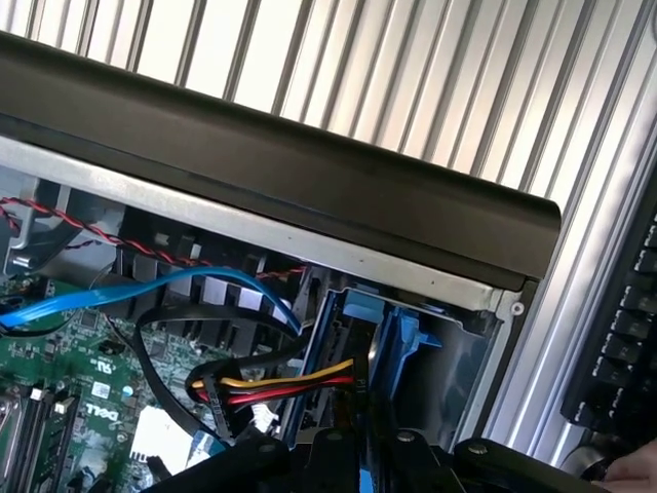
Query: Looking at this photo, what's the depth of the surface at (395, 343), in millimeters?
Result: It's roughly 197 millimeters from the lens.
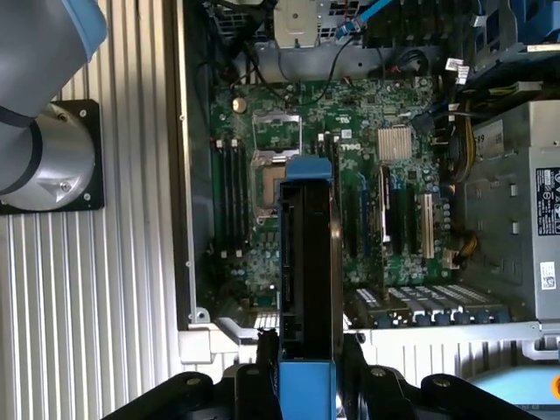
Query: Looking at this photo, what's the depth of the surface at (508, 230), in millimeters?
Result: It's roughly 361 millimeters from the lens.
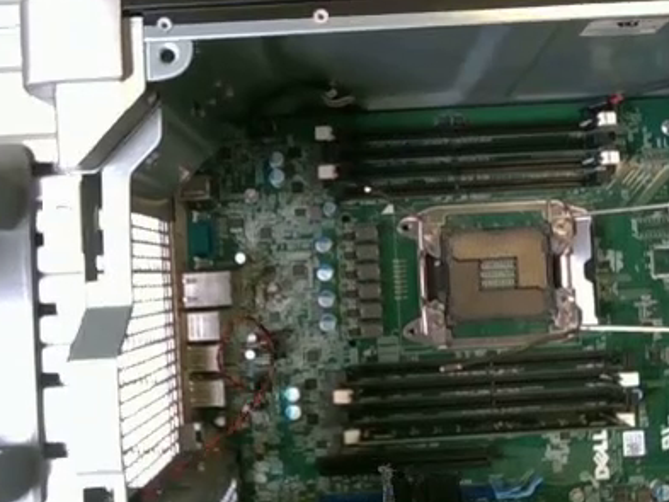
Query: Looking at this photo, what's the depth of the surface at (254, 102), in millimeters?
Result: It's roughly 329 millimeters from the lens.
